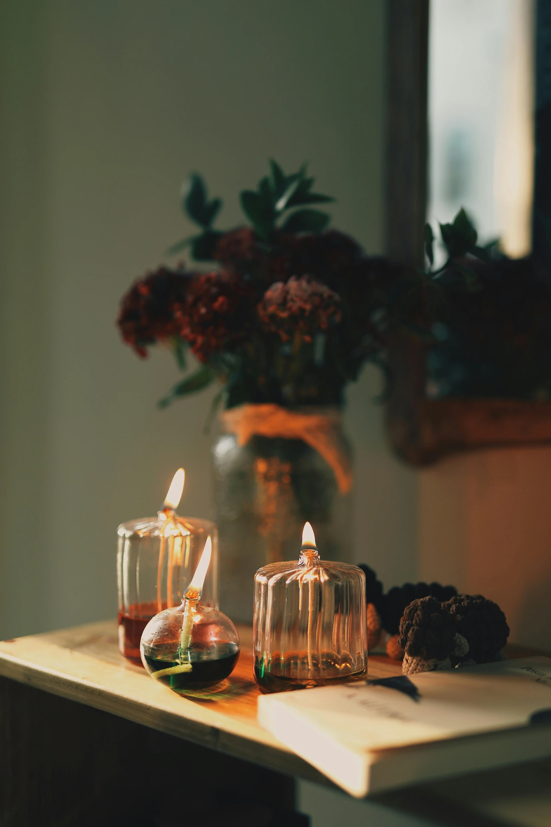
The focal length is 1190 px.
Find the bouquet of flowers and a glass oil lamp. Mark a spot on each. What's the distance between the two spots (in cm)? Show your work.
Bouquet of flowers: at (266, 299), depth ~ 116.3 cm
Glass oil lamp: at (159, 566), depth ~ 113.2 cm
Difference across the image ~ 27.5 cm
Depth difference = 116.3 - 113.2 = 3.1 cm
Total distance = sqrt(difference across the image**2 + depth difference**2) = sqrt(27.5**2 + 3.1**2) = 27.7 cm
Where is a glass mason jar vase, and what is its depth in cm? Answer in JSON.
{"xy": [274, 508], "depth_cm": 125.7}
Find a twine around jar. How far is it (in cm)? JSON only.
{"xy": [296, 428], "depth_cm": 123.5}
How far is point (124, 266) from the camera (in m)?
1.606
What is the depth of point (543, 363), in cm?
122.1
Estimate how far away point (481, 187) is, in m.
1.260
